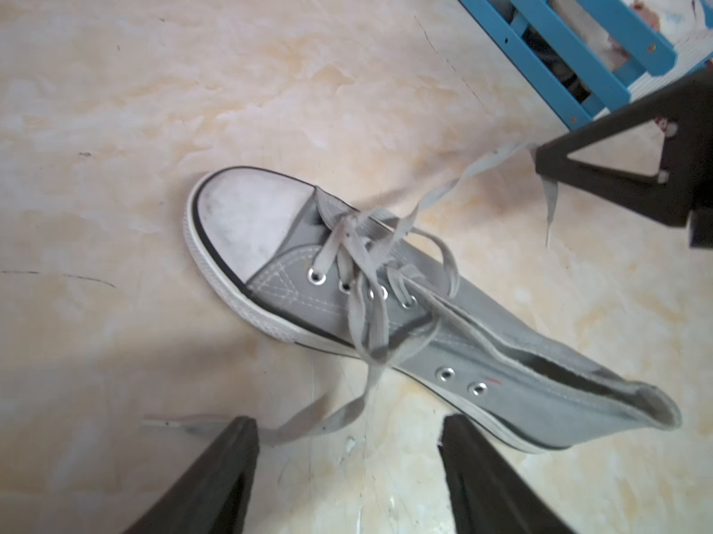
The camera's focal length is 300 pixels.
Q: From the crib near (659, 62), is the gripper toward the right or left edge of the image?
A: left
Q: Is the shoe near (311, 265) offset to the right relative to the end effector?
A: no
Q: For moving the crib near (659, 62) to the shoe near (311, 265), state the direction in the image: up or down.
A: down
Q: in terms of distance from the camera, is the crib near (659, 62) farther or closer than the shoe near (311, 265)?
A: farther
